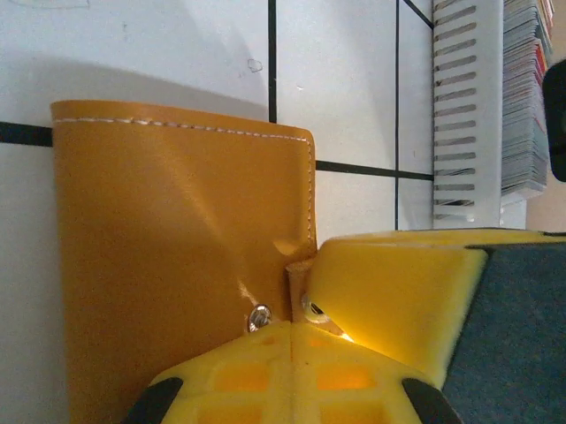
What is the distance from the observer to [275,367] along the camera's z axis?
0.225 feet

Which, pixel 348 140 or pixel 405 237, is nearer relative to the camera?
pixel 405 237

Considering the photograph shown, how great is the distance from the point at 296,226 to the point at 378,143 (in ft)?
0.32

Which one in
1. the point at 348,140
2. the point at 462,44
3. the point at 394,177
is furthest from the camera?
the point at 462,44

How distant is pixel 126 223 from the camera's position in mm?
65

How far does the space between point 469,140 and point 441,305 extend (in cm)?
17.8

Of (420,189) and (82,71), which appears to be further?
(420,189)

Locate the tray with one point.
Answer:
(455, 106)

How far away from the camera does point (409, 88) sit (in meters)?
0.20

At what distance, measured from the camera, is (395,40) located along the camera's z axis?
0.19m

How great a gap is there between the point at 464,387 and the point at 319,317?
38 millimetres

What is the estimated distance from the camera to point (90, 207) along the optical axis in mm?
63

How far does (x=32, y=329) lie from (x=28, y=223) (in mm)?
21

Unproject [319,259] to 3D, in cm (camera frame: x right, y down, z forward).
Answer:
(1.0, 1.2, 9.2)

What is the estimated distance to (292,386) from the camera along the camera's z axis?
0.202 ft

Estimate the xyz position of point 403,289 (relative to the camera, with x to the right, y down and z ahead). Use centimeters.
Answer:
(2.6, 1.6, 7.5)

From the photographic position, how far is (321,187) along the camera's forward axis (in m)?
0.14

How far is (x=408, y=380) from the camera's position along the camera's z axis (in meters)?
0.06
